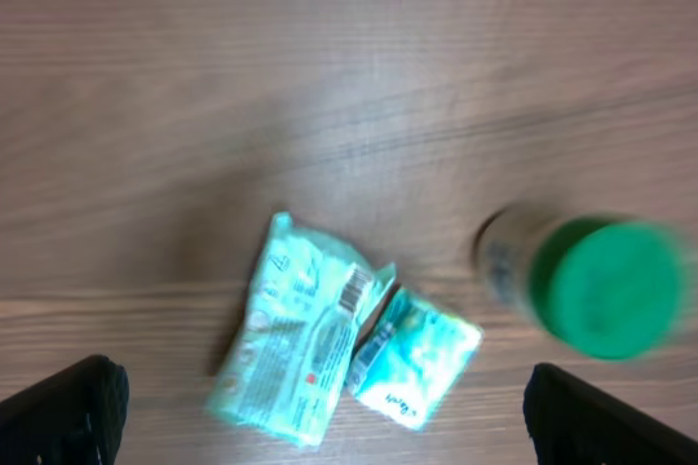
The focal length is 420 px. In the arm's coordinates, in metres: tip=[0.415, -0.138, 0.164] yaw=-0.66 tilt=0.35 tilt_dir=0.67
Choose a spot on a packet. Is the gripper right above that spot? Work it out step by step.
Packet: pixel (317, 288)
Where the gripper would land: (295, 263)
Gap right in the image ~ 0.012 m
Gap up in the image ~ -0.014 m
Image right, in the arm's axes = (cos(yaw), sin(yaw)) = (cos(-0.66), sin(-0.66)) = (0.790, -0.613)
Image up, in the arm's axes = (-sin(yaw), cos(yaw)) = (0.613, 0.790)
Move = gap right * image right + gap up * image up = 0.012 * (0.790, -0.613) + (-0.014) * (0.613, 0.790) = (0.001, -0.018) m
New position = tip + move = (0.415, -0.138) + (0.001, -0.018) = (0.416, -0.156) m
Distance to move = sqrt(0.001**2 + (-0.018)**2) = 0.018 m
Lined up (within 0.02 m)? 0.018 < 0.02, so yes
